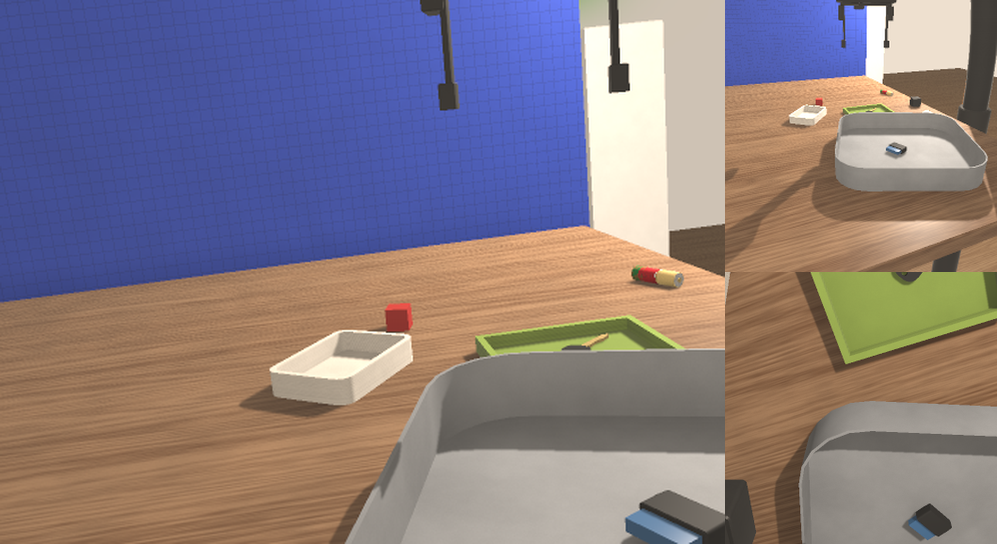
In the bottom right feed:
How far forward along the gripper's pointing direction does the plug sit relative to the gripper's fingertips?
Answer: 18.0 centimeters
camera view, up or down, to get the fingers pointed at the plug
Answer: down
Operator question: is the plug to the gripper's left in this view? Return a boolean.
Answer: false
